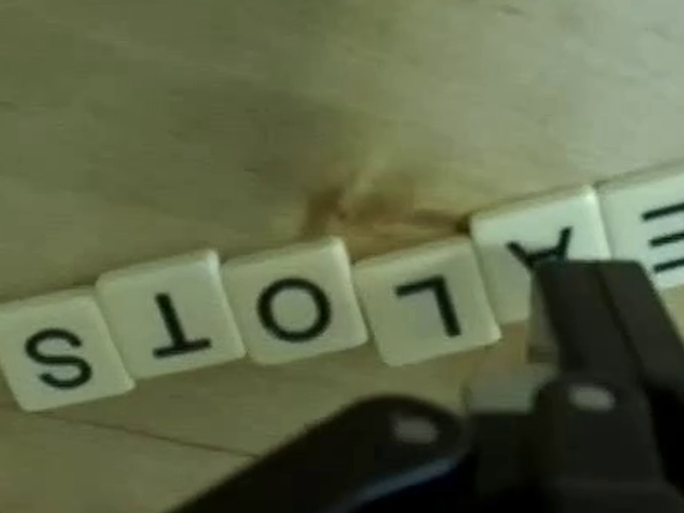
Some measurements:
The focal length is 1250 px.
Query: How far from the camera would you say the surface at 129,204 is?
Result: 7.2 inches from the camera.
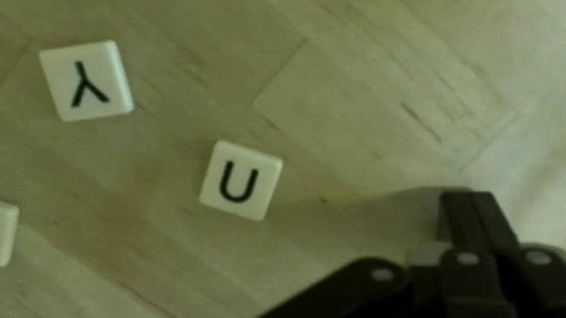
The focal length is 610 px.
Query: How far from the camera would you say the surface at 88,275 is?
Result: 7.3 inches from the camera.
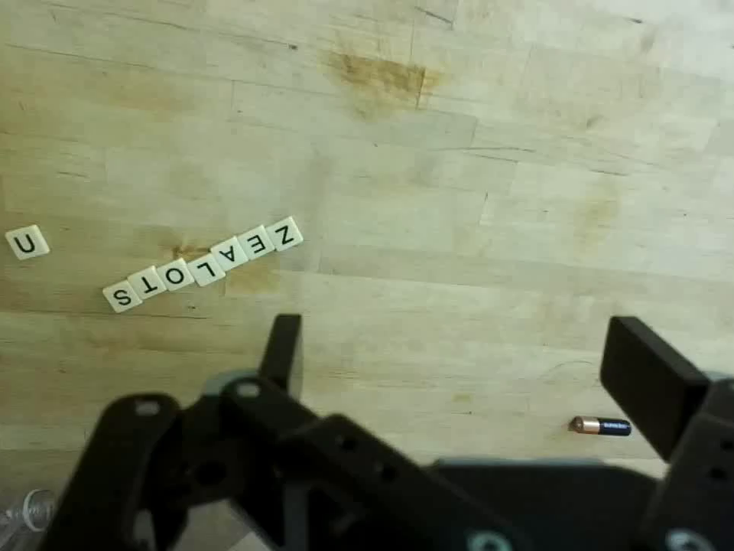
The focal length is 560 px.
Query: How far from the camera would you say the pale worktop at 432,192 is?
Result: 14.5 inches from the camera.
